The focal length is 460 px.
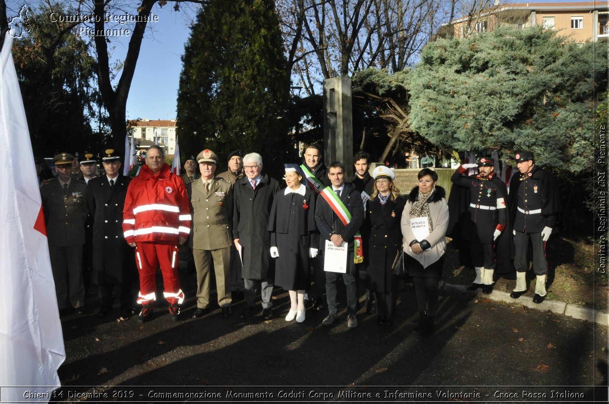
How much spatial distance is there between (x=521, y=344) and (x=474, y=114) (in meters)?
4.58

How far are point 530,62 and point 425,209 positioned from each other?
4.47 metres

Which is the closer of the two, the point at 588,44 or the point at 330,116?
the point at 588,44

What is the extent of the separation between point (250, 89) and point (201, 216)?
4089mm

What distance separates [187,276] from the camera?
8.55 meters

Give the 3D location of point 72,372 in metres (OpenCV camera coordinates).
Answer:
(-2.25, 1.65, 4.48)

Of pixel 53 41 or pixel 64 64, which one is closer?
pixel 53 41

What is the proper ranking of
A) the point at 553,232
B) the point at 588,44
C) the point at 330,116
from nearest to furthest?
the point at 553,232, the point at 588,44, the point at 330,116

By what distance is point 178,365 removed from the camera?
4.60 metres

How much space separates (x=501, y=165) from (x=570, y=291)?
328cm

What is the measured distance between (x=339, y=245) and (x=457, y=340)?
1.72 m

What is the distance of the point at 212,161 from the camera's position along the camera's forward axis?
6.28 metres

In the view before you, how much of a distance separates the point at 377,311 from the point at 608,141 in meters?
3.53

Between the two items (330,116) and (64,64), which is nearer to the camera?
(330,116)

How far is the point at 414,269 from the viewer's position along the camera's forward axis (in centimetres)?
550

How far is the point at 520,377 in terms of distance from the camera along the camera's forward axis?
14.0 feet

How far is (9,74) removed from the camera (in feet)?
10.0

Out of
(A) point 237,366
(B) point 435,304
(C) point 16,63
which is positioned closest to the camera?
(A) point 237,366

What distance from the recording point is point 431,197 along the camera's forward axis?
17.9 ft

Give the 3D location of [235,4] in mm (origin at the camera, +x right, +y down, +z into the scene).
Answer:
(-1431, -4094, 9594)

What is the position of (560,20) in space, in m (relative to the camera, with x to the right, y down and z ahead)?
(29.81, -21.20, 53.91)

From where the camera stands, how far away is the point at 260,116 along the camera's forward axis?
9492 mm

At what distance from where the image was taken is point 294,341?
525 cm
